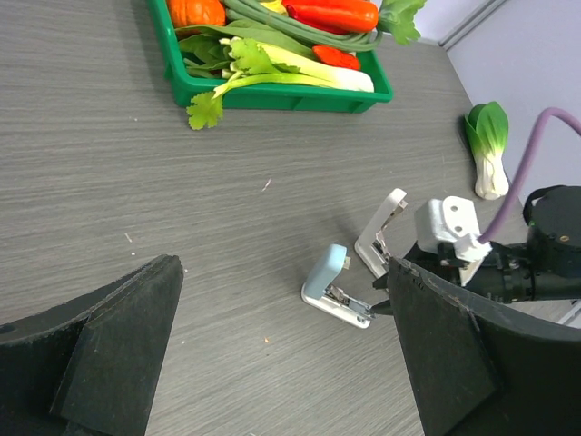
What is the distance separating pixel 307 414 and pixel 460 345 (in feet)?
1.163

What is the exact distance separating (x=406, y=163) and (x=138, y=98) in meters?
0.457

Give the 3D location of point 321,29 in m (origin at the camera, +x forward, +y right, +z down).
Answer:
(0.545, 0.047, -0.293)

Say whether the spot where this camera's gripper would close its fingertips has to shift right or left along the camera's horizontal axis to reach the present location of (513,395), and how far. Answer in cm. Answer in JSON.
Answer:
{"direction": "right", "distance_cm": 4.6}

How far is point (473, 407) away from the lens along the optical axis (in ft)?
0.268

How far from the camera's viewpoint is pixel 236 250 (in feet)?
1.371

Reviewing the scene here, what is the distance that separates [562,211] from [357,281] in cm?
26.6

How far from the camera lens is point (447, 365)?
9.5cm

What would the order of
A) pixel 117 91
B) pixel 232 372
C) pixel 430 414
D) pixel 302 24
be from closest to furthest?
1. pixel 430 414
2. pixel 232 372
3. pixel 117 91
4. pixel 302 24

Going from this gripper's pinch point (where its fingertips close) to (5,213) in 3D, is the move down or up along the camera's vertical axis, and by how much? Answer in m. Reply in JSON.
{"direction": "up", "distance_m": 0.024}

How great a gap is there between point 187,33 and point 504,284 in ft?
1.463

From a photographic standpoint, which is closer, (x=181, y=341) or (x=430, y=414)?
(x=430, y=414)

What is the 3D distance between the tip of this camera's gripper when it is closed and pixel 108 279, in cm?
25.9

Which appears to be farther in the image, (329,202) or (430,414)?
(329,202)

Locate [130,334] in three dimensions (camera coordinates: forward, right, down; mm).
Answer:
(101, -46, 33)

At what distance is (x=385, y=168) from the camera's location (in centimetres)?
61.6

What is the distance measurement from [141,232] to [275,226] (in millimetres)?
162

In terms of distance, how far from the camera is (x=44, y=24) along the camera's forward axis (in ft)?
1.302

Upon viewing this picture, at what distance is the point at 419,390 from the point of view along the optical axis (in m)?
0.114

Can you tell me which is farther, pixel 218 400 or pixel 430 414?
pixel 218 400

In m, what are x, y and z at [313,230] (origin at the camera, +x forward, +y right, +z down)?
(0.488, 0.030, 0.014)

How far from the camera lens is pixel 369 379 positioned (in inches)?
17.62

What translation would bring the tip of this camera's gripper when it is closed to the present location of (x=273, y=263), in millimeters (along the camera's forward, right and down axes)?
(288, -18, 35)

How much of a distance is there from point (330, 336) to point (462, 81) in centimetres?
82.8

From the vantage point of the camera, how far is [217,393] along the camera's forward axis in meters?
0.352

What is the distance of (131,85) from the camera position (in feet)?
1.394

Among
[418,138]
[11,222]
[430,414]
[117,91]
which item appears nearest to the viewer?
[430,414]
